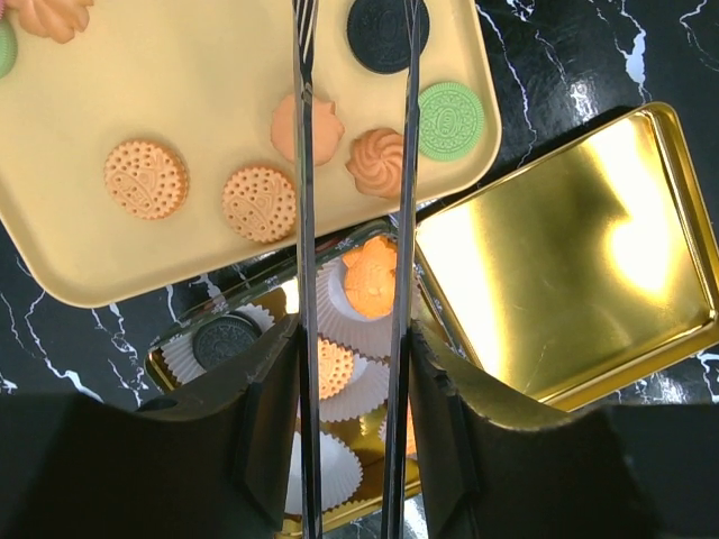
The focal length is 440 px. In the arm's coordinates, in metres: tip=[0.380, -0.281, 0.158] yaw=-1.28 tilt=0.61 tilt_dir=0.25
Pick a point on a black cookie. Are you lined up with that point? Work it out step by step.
Black cookie: pixel (228, 336)
Where the gripper would land if lowered straight down: (352, 255)
Gap right in the image ≈ -0.080 m
Gap up in the image ≈ -0.058 m
Image right, in the arm's axes = (cos(yaw), sin(yaw)) = (cos(-1.28), sin(-1.28)) = (0.287, -0.958)
Image up, in the arm's axes = (-sin(yaw), cos(yaw)) = (0.958, 0.287)
Move = gap right × image right + gap up × image up = -0.080 × (0.287, -0.958) + (-0.058) × (0.958, 0.287) = (-0.079, 0.060) m
Target = tip + move = (0.380, -0.281) + (-0.079, 0.060) = (0.301, -0.221) m
Distance to move = √((-0.079)² + 0.060²) = 0.099 m
Lined up (within 0.02 m)? 0.099 ≥ 0.02, so no
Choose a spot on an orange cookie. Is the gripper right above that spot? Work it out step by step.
Orange cookie: pixel (146, 176)
Where the gripper would land if lowered straight down: (352, 255)
Gap right in the image ≈ -0.123 m
Gap up in the image ≈ 0.044 m
Image right, in the arm's axes = (cos(yaw), sin(yaw)) = (cos(-1.28), sin(-1.28)) = (0.287, -0.958)
Image up, in the arm's axes = (-sin(yaw), cos(yaw)) = (0.958, 0.287)
Move = gap right × image right + gap up × image up = -0.123 × (0.287, -0.958) + 0.044 × (0.958, 0.287) = (0.007, 0.130) m
Target = tip + move = (0.380, -0.281) + (0.007, 0.130) = (0.387, -0.151) m
Distance to move = √(0.007² + 0.130²) = 0.130 m
Lined up (within 0.02 m)? 0.130 ≥ 0.02, so no
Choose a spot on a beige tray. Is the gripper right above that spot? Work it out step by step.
Beige tray: pixel (188, 73)
Where the gripper would land if lowered straight down: (352, 255)
Gap right in the image ≈ -0.097 m
Gap up in the image ≈ 0.103 m
Image right, in the arm's axes = (cos(yaw), sin(yaw)) = (cos(-1.28), sin(-1.28)) = (0.287, -0.958)
Image up, in the arm's axes = (-sin(yaw), cos(yaw)) = (0.958, 0.287)
Move = gap right × image right + gap up × image up = -0.097 × (0.287, -0.958) + 0.103 × (0.958, 0.287) = (0.071, 0.122) m
Target = tip + move = (0.380, -0.281) + (0.071, 0.122) = (0.451, -0.159) m
Distance to move = √(0.071² + 0.122²) = 0.141 m
Lined up (within 0.02 m)? 0.141 ≥ 0.02, so no
